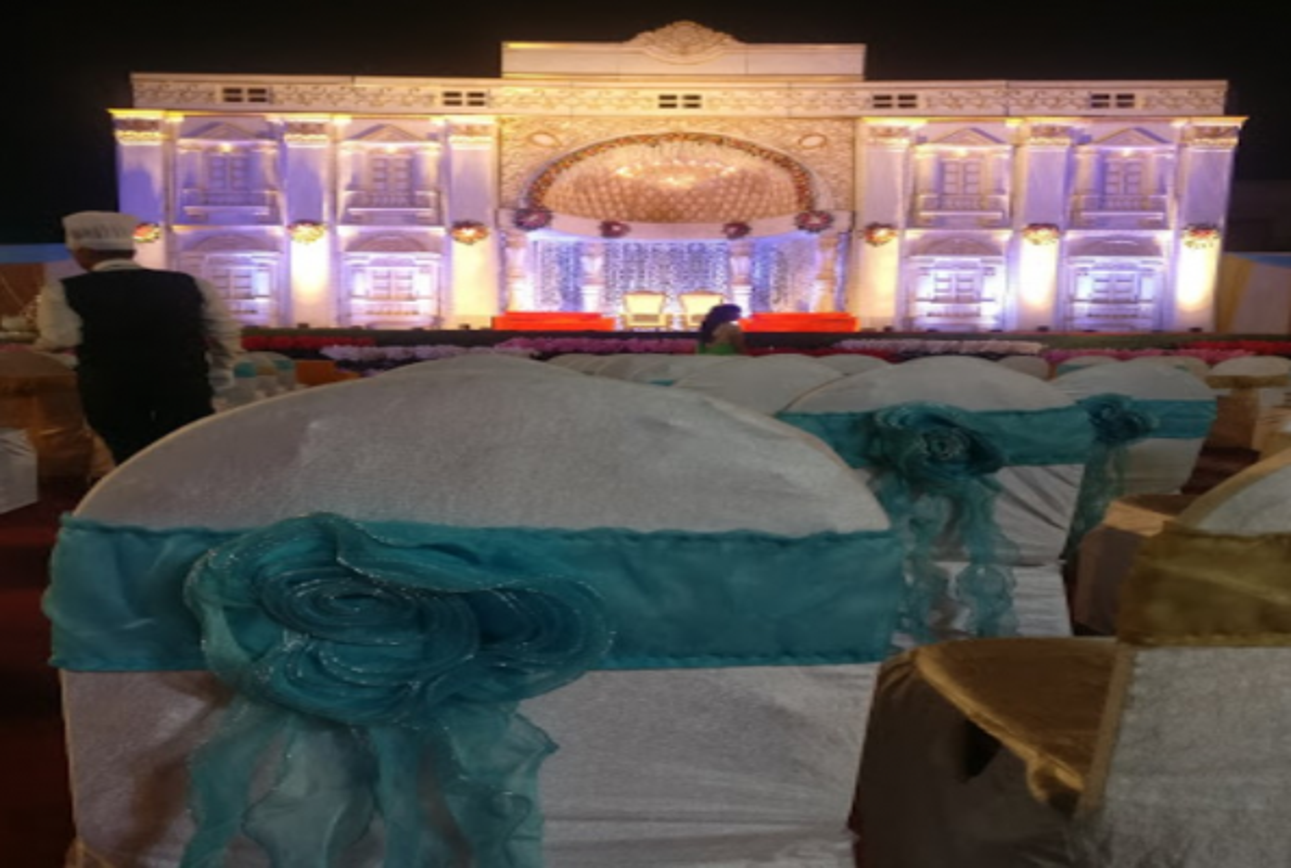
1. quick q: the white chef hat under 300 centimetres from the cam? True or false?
false
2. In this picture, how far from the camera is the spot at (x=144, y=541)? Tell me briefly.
About 254 centimetres.
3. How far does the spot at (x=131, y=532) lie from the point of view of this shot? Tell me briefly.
About 255 centimetres.
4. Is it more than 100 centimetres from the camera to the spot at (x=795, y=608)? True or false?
true
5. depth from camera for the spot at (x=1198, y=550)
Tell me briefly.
250 centimetres.
